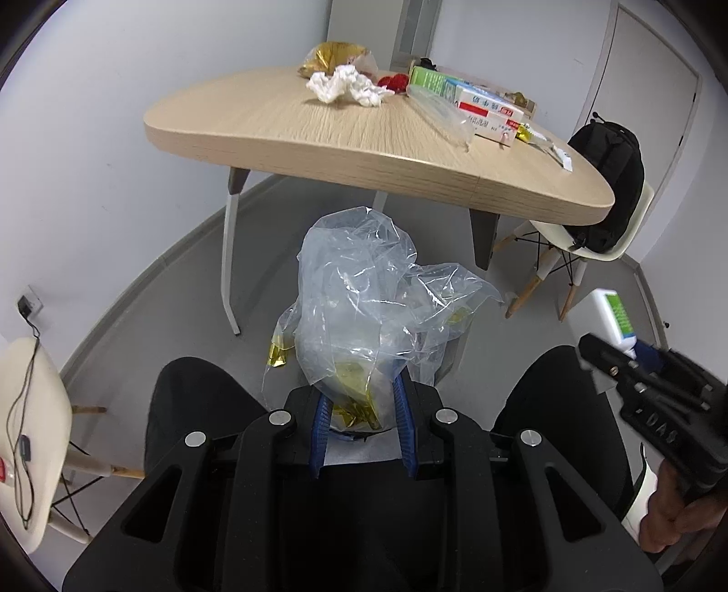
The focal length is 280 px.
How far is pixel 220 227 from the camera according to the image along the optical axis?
1178 mm

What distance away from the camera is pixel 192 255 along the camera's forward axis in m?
1.045

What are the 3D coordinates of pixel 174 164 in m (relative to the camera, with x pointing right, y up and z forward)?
(-0.702, 0.507, 0.789)

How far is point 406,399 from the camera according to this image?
89 millimetres

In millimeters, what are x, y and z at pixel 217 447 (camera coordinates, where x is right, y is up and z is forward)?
(-44, -45, 68)

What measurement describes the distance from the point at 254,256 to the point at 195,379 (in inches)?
37.16

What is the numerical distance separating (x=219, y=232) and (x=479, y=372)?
123.2cm

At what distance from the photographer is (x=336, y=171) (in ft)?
0.488

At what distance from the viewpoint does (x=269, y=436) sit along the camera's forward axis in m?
0.069

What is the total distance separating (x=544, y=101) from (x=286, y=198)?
6.408 ft

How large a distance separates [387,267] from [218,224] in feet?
4.356

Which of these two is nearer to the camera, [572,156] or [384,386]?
[384,386]

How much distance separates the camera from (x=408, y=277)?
0.359 ft

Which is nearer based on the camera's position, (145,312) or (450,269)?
(450,269)

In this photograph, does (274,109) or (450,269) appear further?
(274,109)

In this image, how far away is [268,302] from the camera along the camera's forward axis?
37.77 inches

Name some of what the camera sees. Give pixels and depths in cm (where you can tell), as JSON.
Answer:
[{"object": "crumpled white tissue", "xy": [348, 89], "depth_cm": 19.5}, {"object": "gold foil packet", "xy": [335, 55]}, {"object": "red-and-white carton", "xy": [489, 112], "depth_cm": 19.0}, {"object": "crumpled clear plastic bag", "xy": [364, 310]}, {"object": "green carton", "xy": [428, 80], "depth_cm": 27.1}, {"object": "clear plastic sleeve", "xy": [442, 114]}]

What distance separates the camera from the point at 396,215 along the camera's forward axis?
4.587 ft
